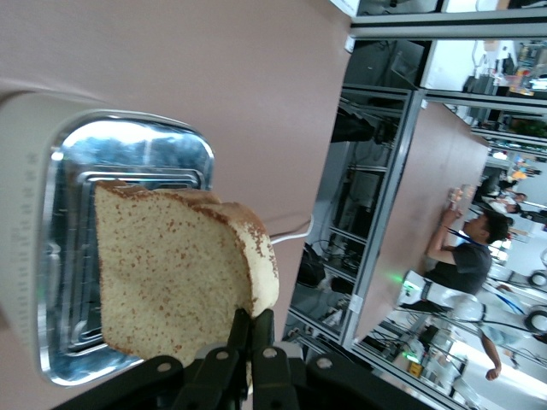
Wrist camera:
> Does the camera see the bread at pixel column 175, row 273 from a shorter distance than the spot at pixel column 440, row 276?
Yes
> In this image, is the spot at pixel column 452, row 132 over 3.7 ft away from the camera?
Yes
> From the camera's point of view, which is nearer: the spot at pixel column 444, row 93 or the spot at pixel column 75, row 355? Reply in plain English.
The spot at pixel column 75, row 355 is the nearer one.
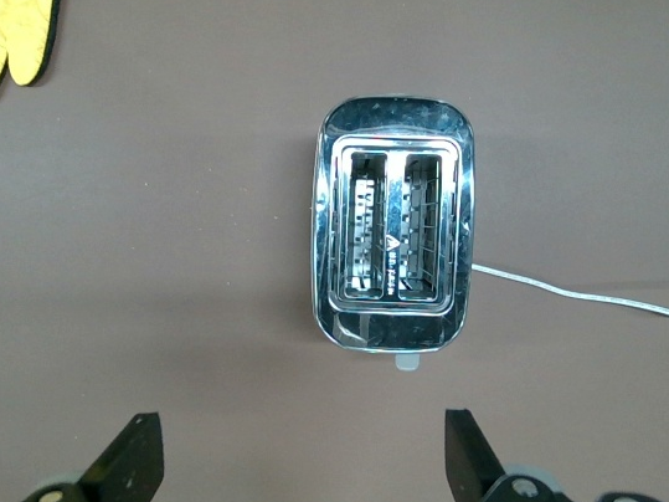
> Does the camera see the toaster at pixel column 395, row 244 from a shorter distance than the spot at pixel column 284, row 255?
Yes
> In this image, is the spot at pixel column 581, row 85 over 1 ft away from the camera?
Yes
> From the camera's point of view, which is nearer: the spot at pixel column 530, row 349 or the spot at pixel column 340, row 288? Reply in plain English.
The spot at pixel column 340, row 288 is the nearer one.
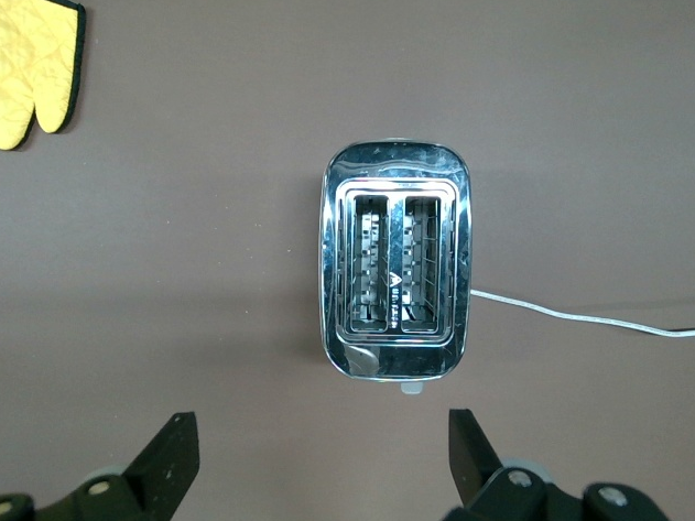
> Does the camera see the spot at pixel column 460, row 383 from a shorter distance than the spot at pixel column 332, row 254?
No
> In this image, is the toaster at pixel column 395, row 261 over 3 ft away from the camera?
No
